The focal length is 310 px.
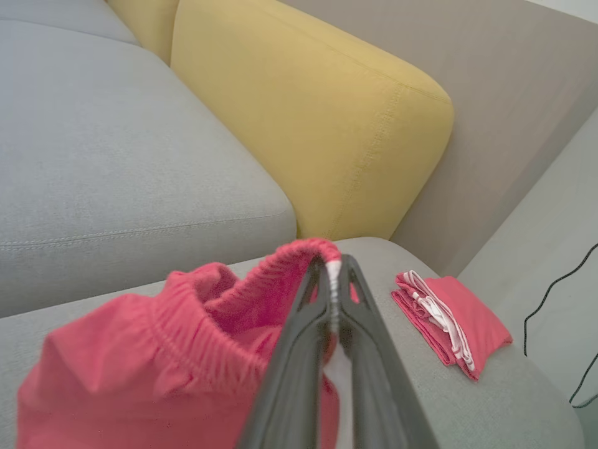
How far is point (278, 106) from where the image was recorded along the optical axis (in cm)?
78.2

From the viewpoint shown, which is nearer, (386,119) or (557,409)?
(557,409)

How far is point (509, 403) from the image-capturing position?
382 millimetres

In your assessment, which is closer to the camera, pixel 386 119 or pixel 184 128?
pixel 386 119

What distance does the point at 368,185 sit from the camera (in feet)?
2.205

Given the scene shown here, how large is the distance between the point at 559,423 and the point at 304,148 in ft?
2.257

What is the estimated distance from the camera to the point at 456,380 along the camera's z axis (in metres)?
0.379

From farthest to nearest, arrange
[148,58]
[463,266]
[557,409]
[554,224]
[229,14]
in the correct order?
[148,58], [229,14], [463,266], [554,224], [557,409]

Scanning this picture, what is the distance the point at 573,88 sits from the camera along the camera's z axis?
20.94 inches

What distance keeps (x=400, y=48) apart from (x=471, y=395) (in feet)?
2.774

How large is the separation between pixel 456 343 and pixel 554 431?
19.1cm

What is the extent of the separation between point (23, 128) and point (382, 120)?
2.100 ft

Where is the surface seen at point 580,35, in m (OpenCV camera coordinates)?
(0.533, -0.364, 0.514)

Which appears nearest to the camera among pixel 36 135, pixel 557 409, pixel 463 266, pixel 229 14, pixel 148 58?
pixel 557 409

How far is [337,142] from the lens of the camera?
64.6cm

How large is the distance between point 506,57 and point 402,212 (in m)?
0.425

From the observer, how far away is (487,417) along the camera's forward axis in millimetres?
350

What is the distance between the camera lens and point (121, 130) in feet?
2.149

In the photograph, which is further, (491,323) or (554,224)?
(554,224)

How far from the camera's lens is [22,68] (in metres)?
0.747

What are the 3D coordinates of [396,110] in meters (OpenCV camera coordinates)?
(0.190, -0.224, 0.585)

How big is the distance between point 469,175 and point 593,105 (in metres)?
0.308

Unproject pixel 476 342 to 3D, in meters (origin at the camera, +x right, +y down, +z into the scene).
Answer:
(0.262, 0.175, 0.415)
